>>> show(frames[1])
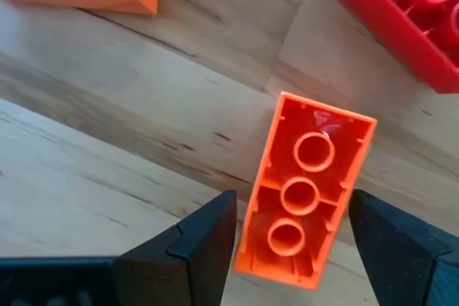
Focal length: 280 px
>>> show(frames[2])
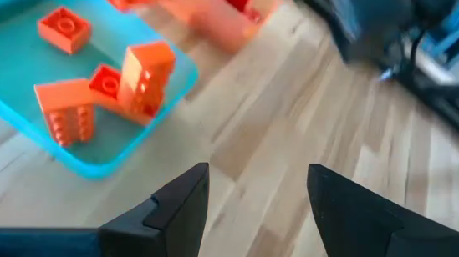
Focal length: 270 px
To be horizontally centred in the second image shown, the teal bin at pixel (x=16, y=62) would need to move right.
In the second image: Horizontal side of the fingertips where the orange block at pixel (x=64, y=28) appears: left
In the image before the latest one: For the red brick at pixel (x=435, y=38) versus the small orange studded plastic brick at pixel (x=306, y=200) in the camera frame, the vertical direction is up.
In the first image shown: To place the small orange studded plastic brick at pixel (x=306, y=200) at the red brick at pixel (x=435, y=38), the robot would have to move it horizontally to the right in the image.
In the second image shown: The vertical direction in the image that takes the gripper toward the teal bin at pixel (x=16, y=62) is up.
